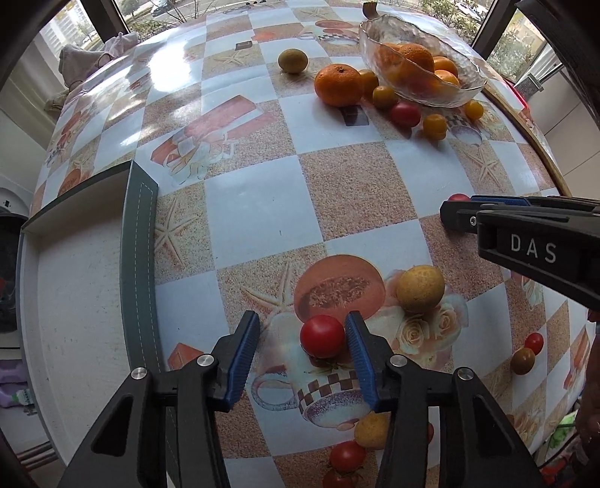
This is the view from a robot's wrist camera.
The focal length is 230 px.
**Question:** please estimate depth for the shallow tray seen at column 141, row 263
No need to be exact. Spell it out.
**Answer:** Eleven centimetres

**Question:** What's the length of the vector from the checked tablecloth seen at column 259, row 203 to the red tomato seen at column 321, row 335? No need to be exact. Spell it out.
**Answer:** Nine centimetres

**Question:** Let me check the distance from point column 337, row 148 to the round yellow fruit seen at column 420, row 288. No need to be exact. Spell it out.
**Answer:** Eleven centimetres

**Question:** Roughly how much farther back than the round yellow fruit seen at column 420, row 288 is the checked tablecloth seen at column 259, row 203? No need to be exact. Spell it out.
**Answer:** Three centimetres

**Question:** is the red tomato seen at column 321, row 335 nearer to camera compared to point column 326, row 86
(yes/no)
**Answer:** Yes

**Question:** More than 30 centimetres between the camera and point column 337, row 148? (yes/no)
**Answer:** No

